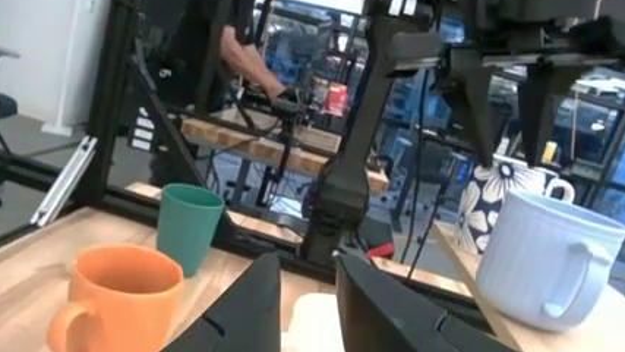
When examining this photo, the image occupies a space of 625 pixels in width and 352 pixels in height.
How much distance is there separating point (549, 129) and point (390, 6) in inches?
12.21

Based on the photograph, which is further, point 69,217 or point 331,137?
point 331,137

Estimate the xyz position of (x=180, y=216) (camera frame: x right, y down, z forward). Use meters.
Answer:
(-0.156, 0.048, 0.550)

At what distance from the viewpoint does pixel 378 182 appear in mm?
1744

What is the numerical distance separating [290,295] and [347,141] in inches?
8.77

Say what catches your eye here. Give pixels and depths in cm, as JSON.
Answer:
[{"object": "shiny cup", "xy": [485, 203], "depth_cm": 51.1}]

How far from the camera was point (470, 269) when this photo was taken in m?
0.47

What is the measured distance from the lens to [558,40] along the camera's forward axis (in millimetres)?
357

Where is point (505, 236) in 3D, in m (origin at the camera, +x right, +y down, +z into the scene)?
(0.158, 0.050, 0.402)

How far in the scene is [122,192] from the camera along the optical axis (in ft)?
2.45

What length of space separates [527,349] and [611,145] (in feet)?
16.53

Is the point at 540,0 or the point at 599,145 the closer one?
the point at 540,0

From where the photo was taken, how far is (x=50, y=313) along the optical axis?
17.00 inches

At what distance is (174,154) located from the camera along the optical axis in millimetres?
682

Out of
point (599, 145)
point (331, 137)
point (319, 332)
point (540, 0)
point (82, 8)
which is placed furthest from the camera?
point (599, 145)

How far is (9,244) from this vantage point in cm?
52.8

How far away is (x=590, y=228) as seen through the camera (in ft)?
1.21

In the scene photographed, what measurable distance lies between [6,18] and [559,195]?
406.6cm
